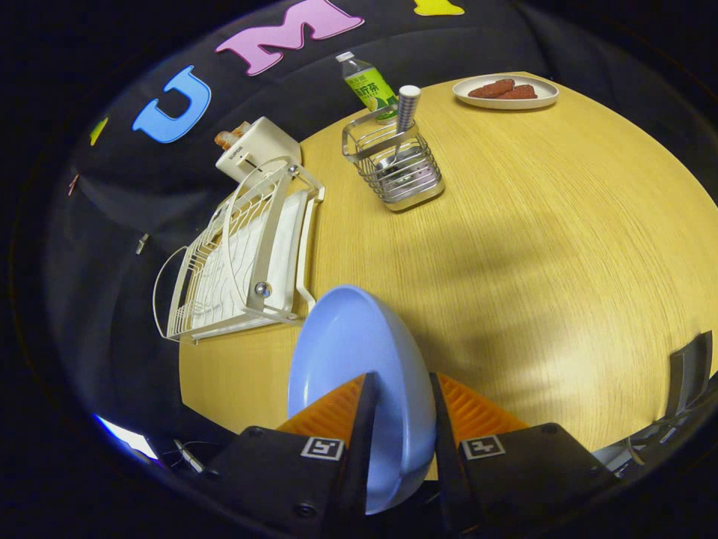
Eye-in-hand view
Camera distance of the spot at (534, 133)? Approx. 20.6 centimetres
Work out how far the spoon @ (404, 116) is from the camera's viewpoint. Approx. 14.4 centimetres
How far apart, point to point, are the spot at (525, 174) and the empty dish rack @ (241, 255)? Approx. 45.7 centimetres
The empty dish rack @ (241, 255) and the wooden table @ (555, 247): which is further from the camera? The empty dish rack
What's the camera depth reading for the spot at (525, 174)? Approx. 19.4 centimetres
